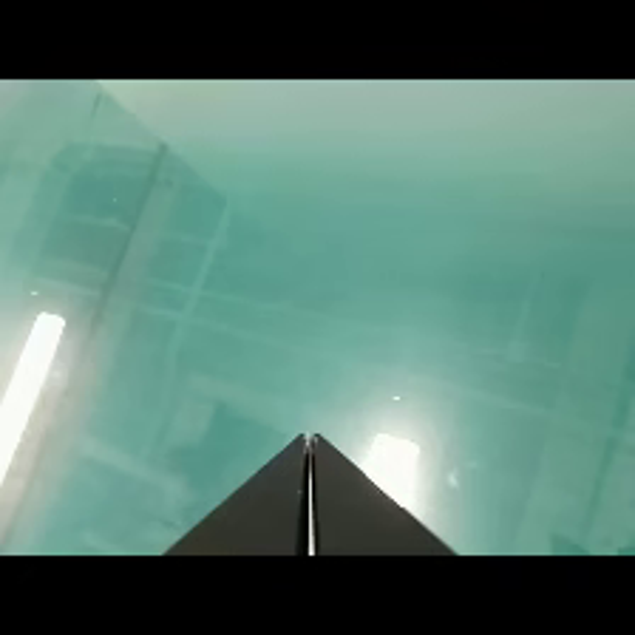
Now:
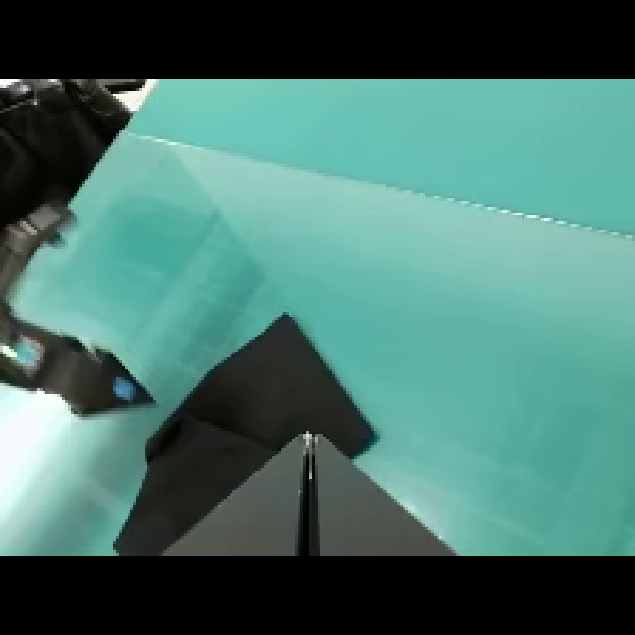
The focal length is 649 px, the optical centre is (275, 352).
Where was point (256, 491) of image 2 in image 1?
on the gripper
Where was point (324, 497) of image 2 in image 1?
on the gripper
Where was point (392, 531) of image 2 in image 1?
on the gripper
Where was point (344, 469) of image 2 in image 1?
on the gripper
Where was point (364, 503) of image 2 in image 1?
on the gripper
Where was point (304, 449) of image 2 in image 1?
on the gripper
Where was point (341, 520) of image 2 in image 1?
on the gripper
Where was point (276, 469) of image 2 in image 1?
on the gripper
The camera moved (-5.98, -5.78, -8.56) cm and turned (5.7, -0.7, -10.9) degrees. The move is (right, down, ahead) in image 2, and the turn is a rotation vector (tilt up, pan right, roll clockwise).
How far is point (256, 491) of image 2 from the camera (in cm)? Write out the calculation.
Match in image 1: it moves with the camera, so can't triangulate
Depth by eye ≈ 13.0 cm
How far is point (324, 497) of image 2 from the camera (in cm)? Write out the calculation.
Match in image 1: it moves with the camera, so can't triangulate
Depth by eye ≈ 13.1 cm
